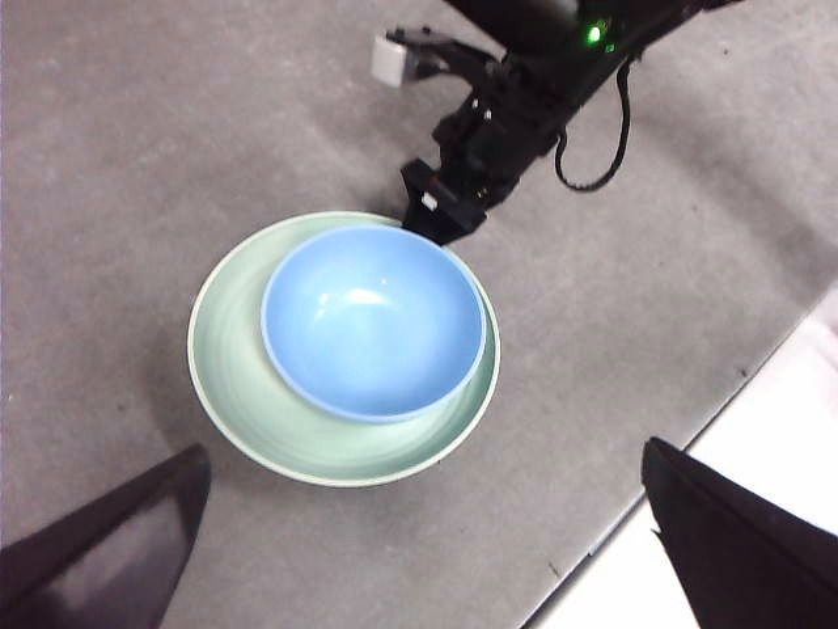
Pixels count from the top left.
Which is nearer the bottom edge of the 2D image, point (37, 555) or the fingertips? Point (37, 555)
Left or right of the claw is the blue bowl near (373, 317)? Left
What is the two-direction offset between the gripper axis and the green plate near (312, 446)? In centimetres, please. 6.7 cm to the left, 11.5 cm down
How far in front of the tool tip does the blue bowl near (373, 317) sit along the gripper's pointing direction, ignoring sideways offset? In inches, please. 10.8 in
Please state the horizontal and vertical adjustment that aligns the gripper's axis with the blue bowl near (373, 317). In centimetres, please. 3.9 cm to the left, 7.3 cm down
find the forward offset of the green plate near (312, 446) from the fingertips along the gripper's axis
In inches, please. 7.2 in
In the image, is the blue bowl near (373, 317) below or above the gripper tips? Above
